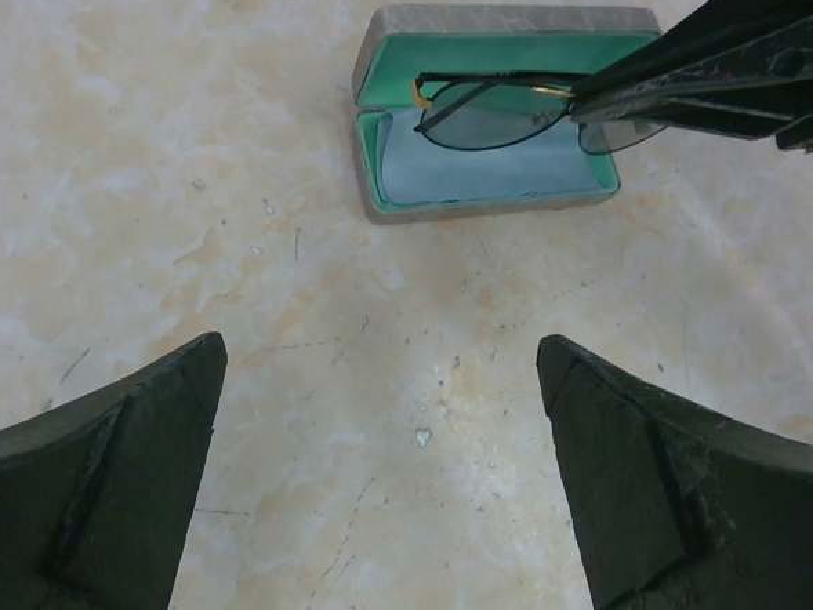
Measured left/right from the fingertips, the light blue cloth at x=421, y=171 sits 22 millimetres right.
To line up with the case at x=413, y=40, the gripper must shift right.
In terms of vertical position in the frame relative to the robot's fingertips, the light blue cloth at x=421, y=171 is further up.
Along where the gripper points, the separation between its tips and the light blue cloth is 166 millimetres.
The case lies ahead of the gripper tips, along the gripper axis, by 165 millimetres.
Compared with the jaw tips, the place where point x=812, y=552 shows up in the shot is lower.
